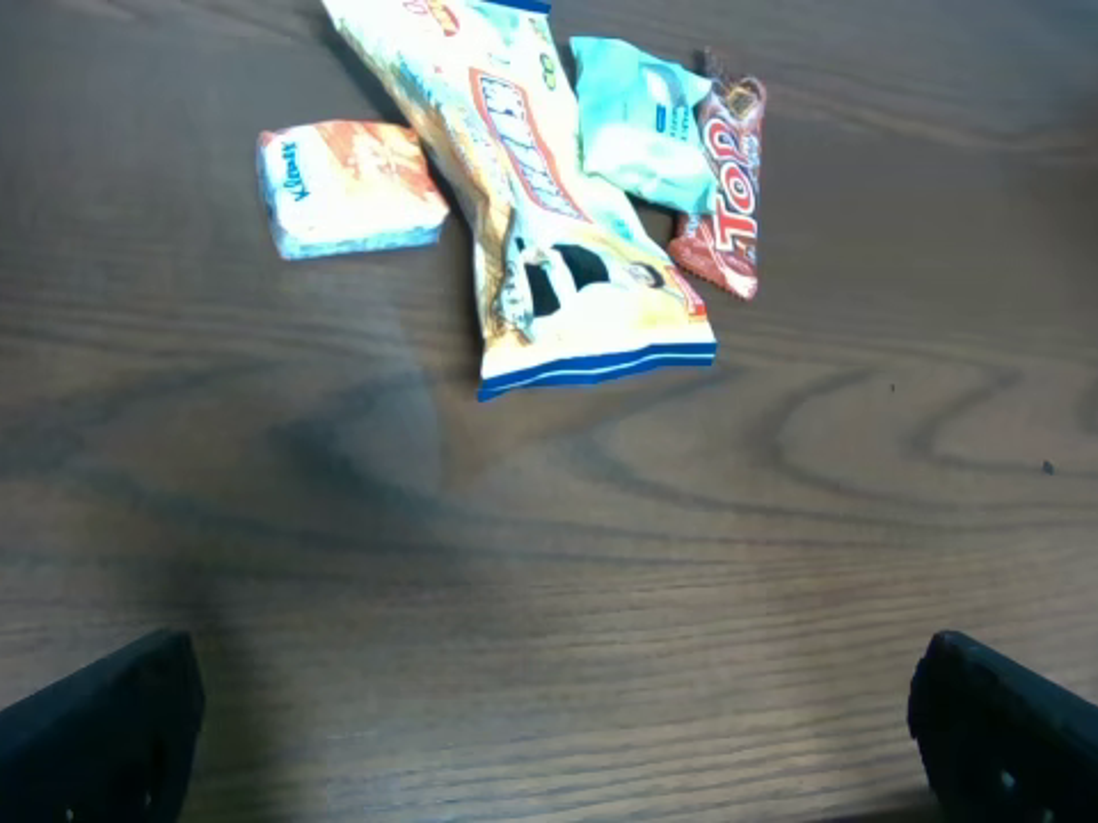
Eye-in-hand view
Query: In Hebrew reading order, which of the teal packet @ <632, 120> or the small orange packet @ <348, 188> would be read last?
Result: the small orange packet
Query: If the red bar tows the small orange packet @ <348, 188> behind it, which way is the pair heading in the image, left or right?
Result: right
Query: If each half of the frame held a separate inventory, which half's inventory, right or left, would be missing the red bar?
Result: left
